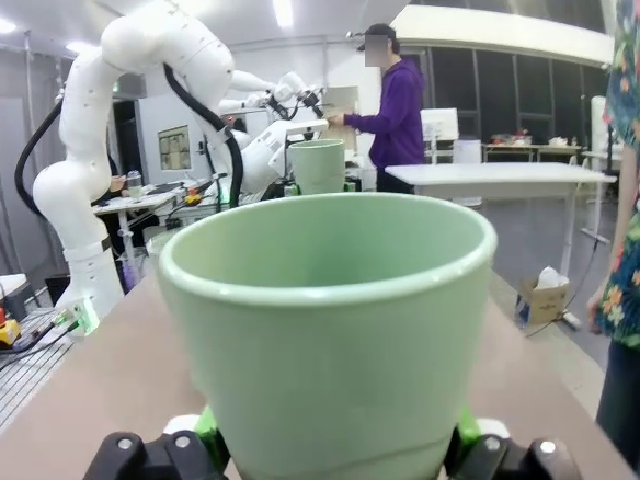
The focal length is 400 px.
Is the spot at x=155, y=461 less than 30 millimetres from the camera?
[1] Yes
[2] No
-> [2] No
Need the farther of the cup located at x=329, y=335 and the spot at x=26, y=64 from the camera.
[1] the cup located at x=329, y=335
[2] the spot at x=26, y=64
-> [2] the spot at x=26, y=64
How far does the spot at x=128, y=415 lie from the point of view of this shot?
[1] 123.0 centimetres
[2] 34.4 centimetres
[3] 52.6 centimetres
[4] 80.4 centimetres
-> [2] 34.4 centimetres
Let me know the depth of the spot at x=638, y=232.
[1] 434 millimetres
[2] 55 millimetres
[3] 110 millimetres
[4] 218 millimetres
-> [1] 434 millimetres
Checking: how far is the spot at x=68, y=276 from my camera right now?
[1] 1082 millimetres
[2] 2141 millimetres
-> [2] 2141 millimetres
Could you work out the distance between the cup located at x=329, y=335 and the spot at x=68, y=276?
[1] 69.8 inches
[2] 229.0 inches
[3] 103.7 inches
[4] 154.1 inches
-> [3] 103.7 inches
